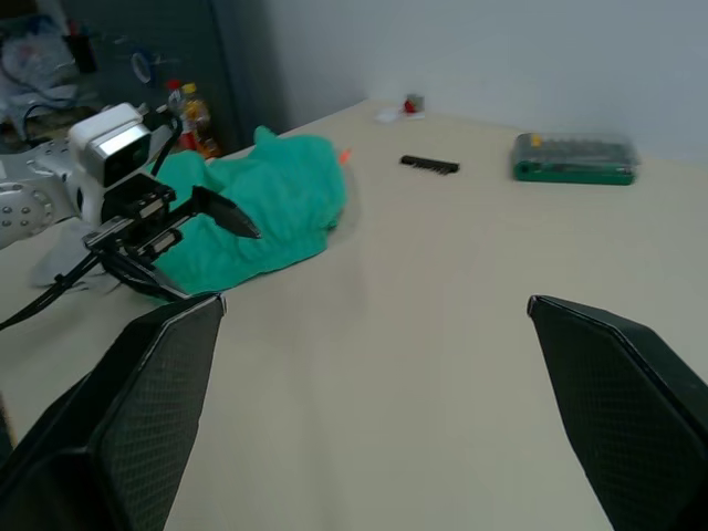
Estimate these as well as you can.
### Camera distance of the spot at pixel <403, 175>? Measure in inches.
24.4

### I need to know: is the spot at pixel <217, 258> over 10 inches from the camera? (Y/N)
Y

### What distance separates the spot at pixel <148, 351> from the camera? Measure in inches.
2.7

